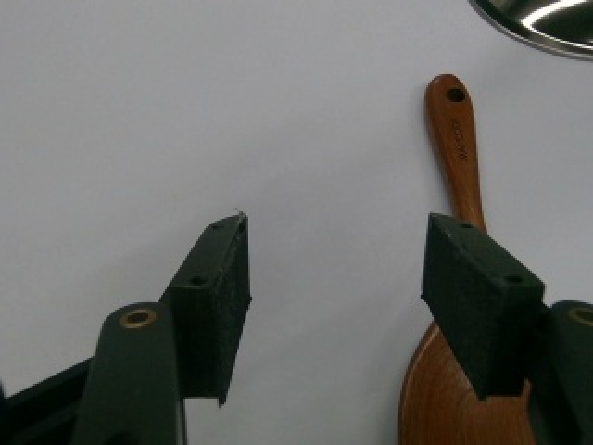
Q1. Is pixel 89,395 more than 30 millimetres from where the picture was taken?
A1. Yes

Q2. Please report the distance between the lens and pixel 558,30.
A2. 231 millimetres

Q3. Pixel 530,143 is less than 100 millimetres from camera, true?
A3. No

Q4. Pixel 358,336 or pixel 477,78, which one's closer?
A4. Pixel 358,336

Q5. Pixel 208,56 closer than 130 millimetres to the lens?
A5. No

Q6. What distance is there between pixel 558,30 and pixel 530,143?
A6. 84 millimetres

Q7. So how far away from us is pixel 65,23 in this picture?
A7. 277 millimetres

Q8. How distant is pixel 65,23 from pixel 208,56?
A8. 115 millimetres

